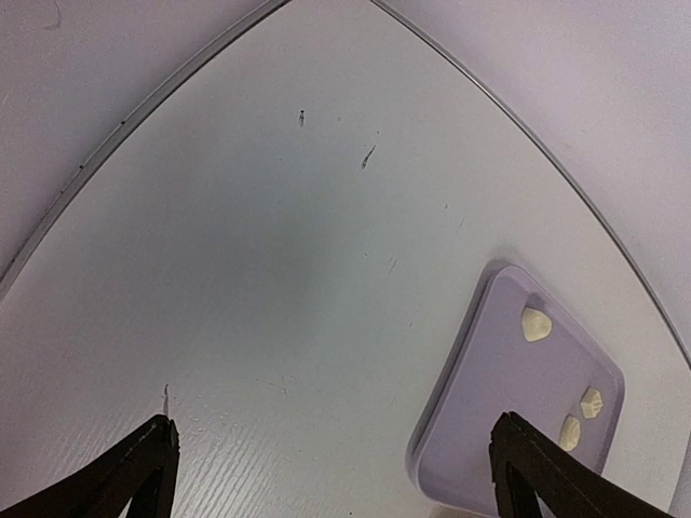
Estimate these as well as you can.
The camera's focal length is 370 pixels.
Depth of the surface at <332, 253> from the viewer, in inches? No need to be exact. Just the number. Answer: 10
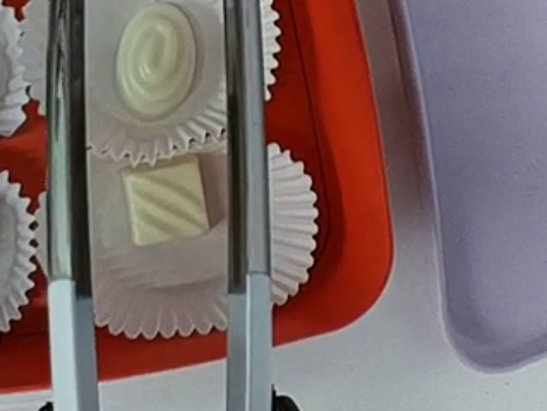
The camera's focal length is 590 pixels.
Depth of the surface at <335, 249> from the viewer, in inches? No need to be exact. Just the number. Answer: 8
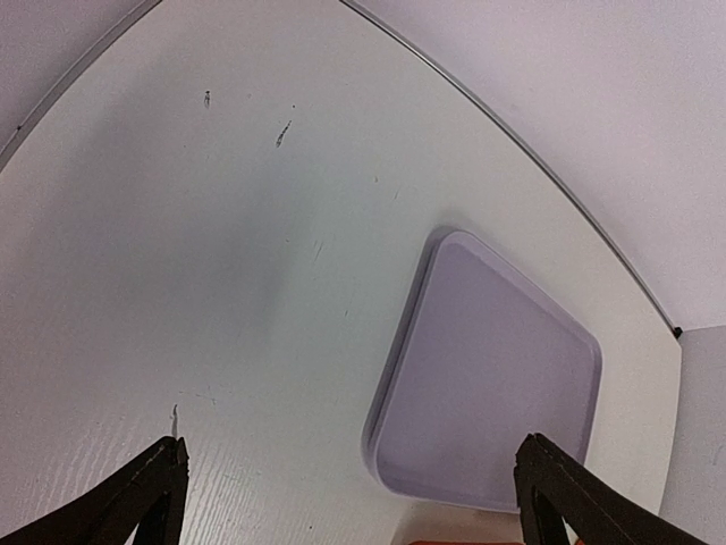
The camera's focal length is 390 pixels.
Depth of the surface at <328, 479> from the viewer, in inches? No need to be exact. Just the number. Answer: 9
